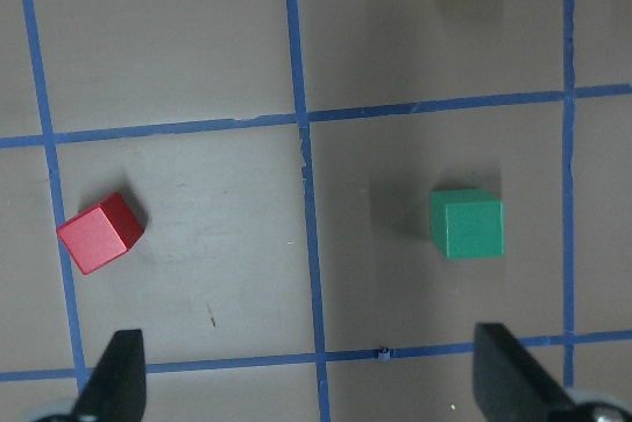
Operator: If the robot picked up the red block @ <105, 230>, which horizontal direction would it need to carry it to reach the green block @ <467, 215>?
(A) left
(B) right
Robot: (B) right
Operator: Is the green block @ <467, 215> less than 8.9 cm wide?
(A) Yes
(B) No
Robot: (A) Yes
